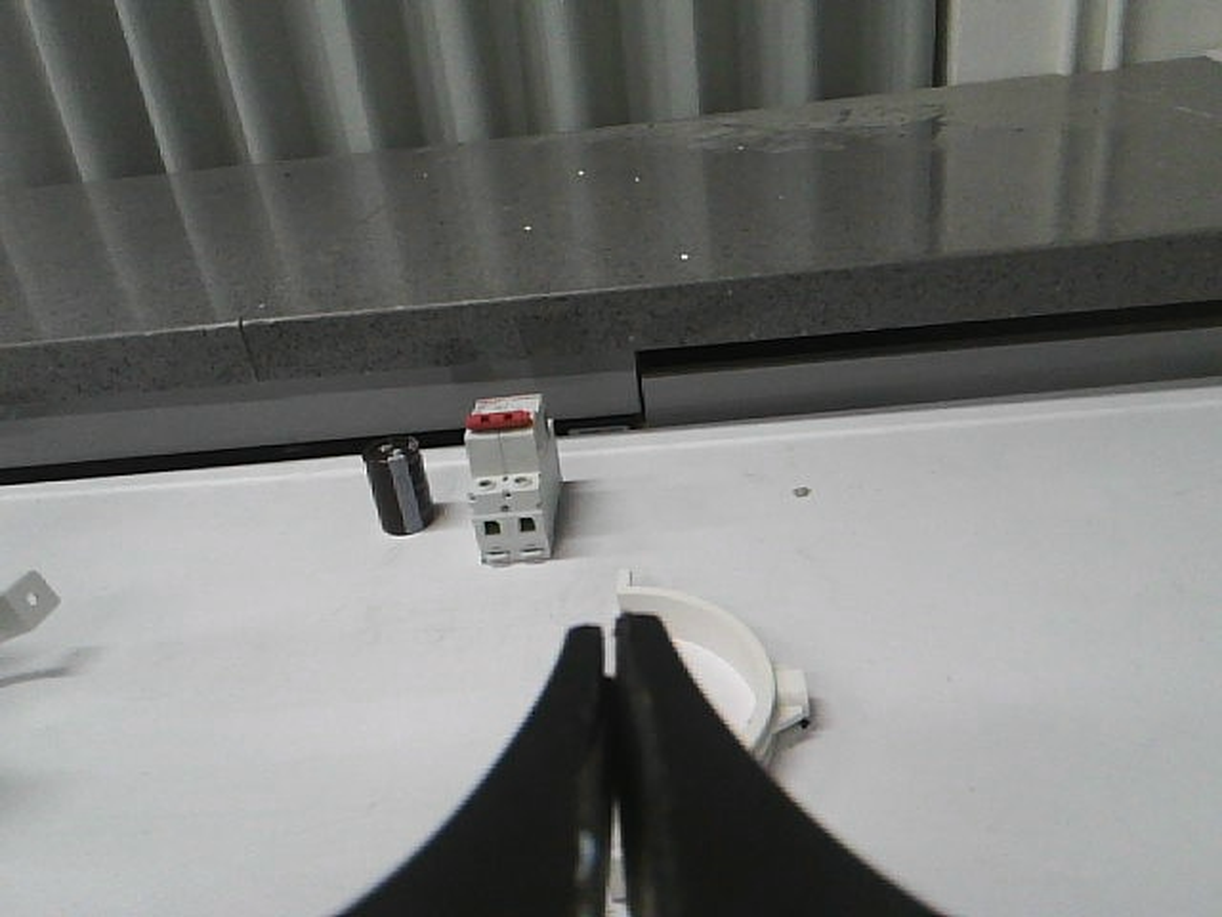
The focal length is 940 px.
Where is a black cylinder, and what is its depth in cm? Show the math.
Location: (392, 459)
Opposite edges: (387, 438), (411, 531)
Span in the image = sqrt((411 - 387)^2 + (531 - 438)^2) = 96 px
True span ≈ 5.1 cm
Depth = focal length * true span / span in the image = 940 * 5.1 / 96 = 49.9 cm
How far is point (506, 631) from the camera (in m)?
0.424
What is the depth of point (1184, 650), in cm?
36.4
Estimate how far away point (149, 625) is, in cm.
45.9
